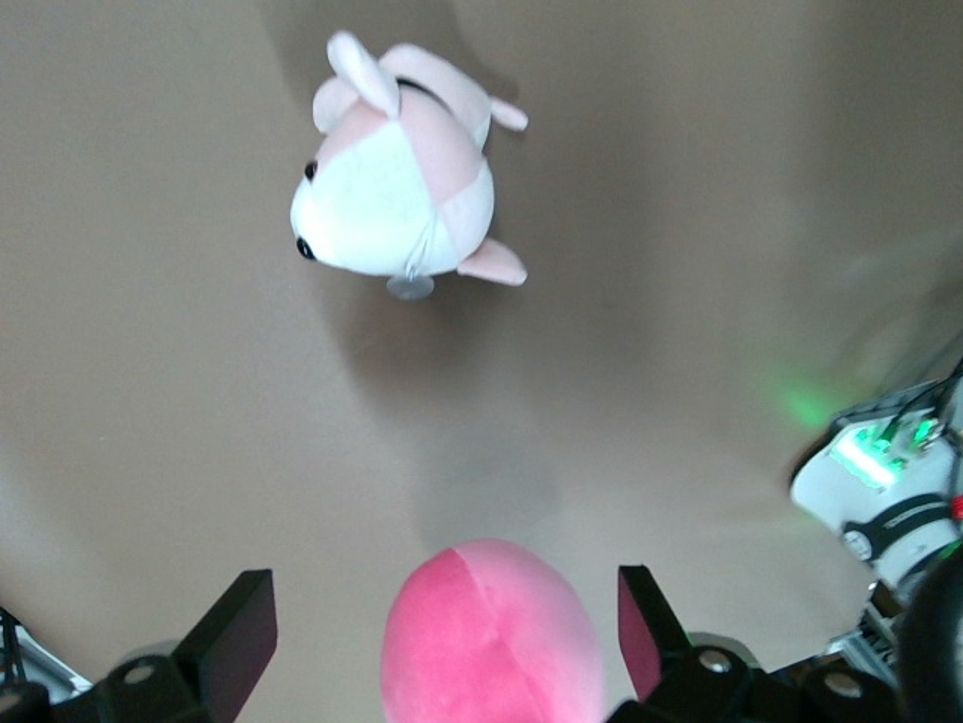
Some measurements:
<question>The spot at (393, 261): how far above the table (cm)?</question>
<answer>Its height is 16.5 centimetres.</answer>
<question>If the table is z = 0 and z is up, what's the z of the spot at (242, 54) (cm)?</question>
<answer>It's 0.0 centimetres up.</answer>
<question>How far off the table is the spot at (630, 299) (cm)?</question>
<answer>It's 0.0 centimetres up.</answer>
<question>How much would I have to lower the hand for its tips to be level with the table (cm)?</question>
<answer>The drop is 34.9 centimetres.</answer>
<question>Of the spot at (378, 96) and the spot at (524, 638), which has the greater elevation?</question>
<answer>It's the spot at (524, 638).</answer>
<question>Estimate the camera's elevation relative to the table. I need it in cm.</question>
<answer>The camera is at 44.9 centimetres.</answer>
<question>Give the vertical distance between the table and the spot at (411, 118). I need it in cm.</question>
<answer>It's 14.0 centimetres up.</answer>
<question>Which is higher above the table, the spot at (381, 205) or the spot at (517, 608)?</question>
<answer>The spot at (517, 608) is higher.</answer>
